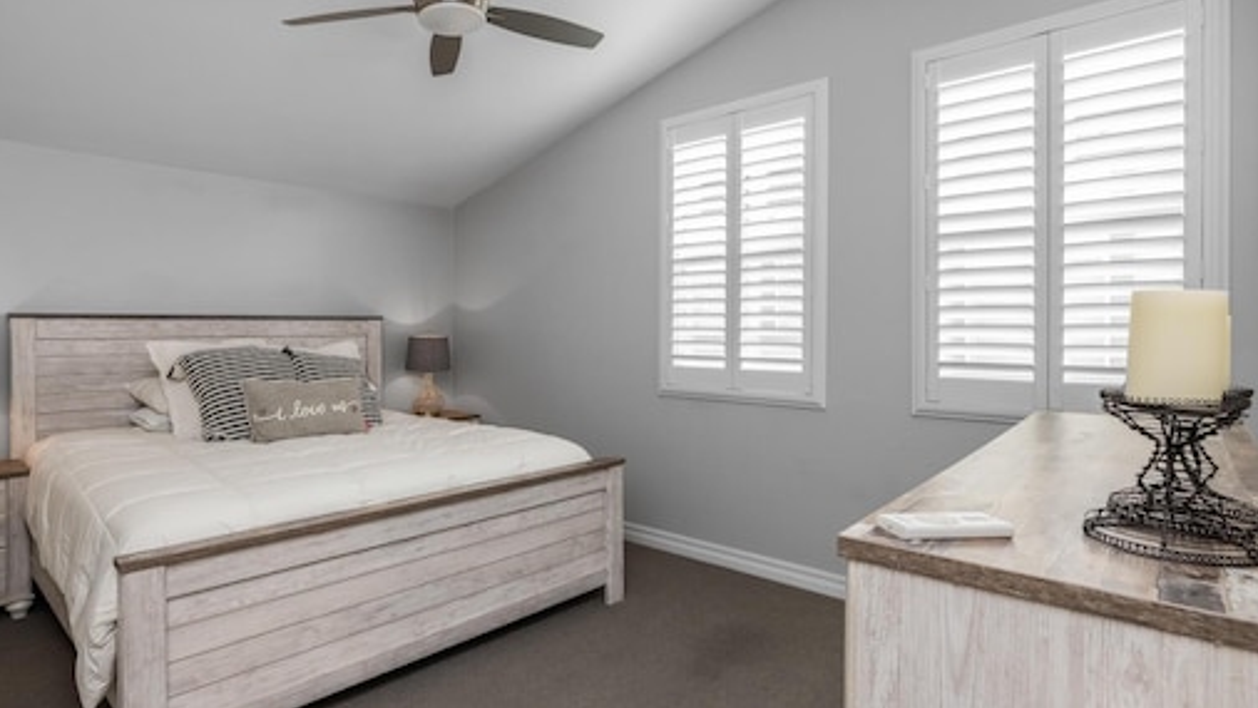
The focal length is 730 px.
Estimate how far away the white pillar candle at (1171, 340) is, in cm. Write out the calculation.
Endpoints: (1177, 289), (1177, 404)
True size ≈ 15.7 cm
Size in pixels = 404 - 289 = 115 px
Distance from the camera = focal length · true size / size in pixels = 730 · 15.7 / 115 = 99.7 cm
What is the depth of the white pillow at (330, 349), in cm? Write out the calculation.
Endpoints: (292, 347), (363, 354)
True size ≈ 41.5 cm
Size in pixels = √((363 - 292)² + (354 - 347)²) = 71 px
Distance from the camera = focal length · true size / size in pixels = 730 · 41.5 / 71 = 426.7 cm
